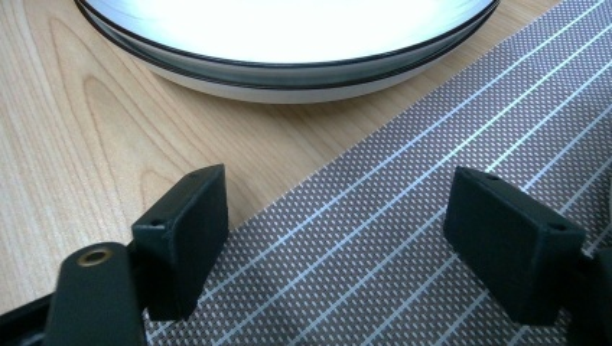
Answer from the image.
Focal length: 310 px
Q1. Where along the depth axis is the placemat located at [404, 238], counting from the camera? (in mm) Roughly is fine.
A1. 102 millimeters

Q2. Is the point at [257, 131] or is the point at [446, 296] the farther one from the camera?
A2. The point at [257, 131]

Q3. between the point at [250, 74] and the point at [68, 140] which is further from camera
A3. The point at [68, 140]

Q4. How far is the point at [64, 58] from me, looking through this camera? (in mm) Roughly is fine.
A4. 141 millimeters

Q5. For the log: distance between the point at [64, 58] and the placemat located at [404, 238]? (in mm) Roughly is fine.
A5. 164 millimeters

